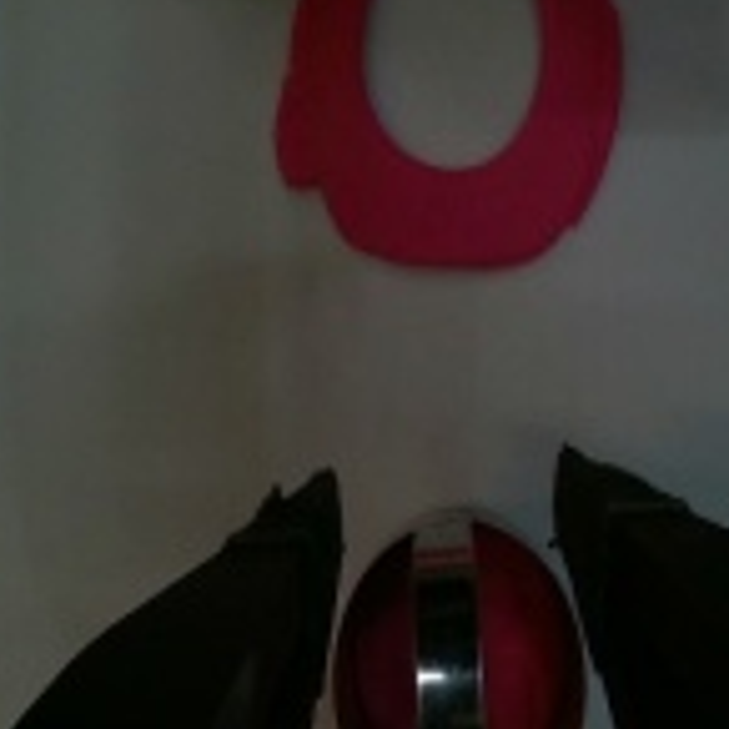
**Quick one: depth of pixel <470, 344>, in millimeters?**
Estimated at 217mm.

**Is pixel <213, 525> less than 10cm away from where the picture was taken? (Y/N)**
N

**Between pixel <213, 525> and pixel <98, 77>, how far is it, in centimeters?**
Straight line: 10.5cm.

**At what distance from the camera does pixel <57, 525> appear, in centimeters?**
Roughly 22.8cm from the viewpoint.

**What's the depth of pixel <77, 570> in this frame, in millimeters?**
That's 227mm.

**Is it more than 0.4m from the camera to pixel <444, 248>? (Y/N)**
N

